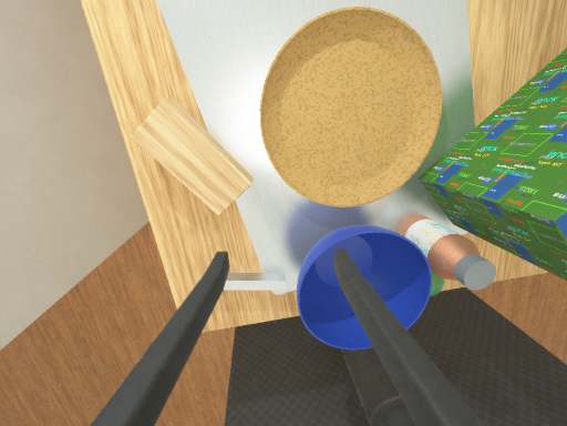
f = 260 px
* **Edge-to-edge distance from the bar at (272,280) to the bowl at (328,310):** 2.3 cm
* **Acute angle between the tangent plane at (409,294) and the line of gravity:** 15°
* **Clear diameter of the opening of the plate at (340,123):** 18.1 cm
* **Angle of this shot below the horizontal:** 71°
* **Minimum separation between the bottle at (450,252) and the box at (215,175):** 18.9 cm
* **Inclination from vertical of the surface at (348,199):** 54°
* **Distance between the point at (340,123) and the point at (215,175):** 13.9 cm
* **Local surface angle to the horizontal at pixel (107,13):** 0°
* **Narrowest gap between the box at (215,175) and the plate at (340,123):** 2.5 cm
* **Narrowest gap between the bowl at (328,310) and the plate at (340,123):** 2.2 cm
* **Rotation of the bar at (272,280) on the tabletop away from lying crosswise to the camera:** 4°
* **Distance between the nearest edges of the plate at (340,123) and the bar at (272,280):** 10.1 cm
